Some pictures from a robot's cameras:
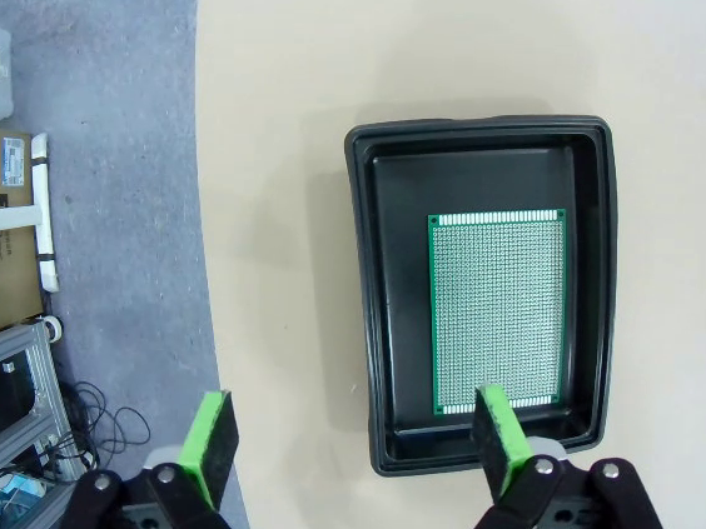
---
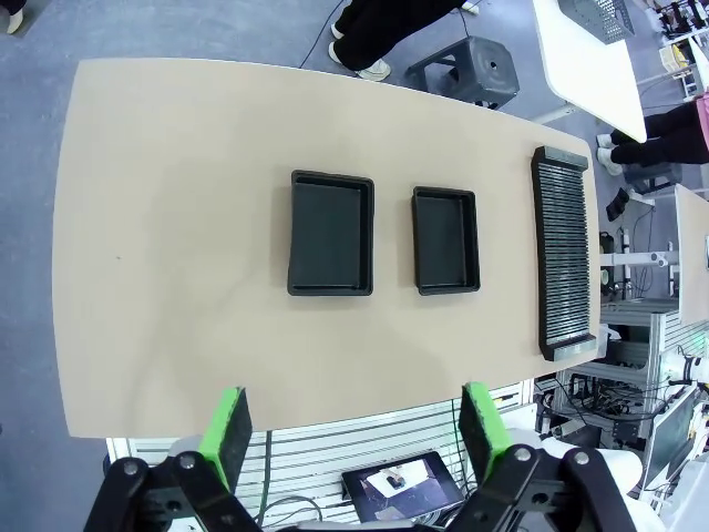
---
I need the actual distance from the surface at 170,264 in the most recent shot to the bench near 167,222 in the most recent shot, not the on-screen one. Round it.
I get 6 cm.
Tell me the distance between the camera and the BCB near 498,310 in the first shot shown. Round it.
25 cm from the camera.
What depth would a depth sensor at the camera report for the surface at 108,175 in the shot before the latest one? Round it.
Depth: 113 cm.
